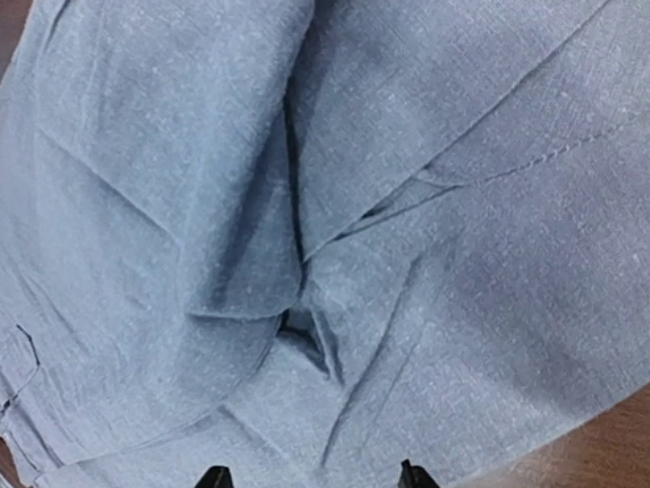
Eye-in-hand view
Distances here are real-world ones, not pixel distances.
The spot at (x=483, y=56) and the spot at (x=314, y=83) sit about 2 inches from each other.
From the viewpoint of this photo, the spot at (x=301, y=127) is 5 inches away.
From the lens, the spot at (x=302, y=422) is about 6 inches away.
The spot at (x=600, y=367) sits 4 inches from the camera.
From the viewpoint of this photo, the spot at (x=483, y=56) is 4 inches away.
